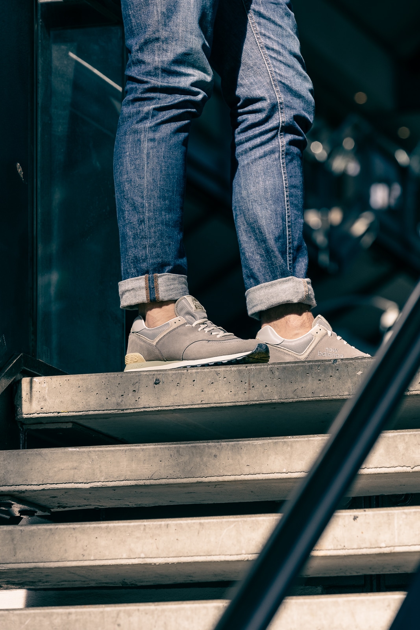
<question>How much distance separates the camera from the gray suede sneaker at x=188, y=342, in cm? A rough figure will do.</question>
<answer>207cm</answer>
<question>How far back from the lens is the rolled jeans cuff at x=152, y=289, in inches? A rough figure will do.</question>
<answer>83in</answer>
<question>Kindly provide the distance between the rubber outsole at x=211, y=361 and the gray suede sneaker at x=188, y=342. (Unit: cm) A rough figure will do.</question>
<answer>8cm</answer>
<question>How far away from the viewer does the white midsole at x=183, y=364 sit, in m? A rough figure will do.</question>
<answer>2.04m</answer>
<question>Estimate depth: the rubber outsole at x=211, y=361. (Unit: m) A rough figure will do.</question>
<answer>2.02m</answer>
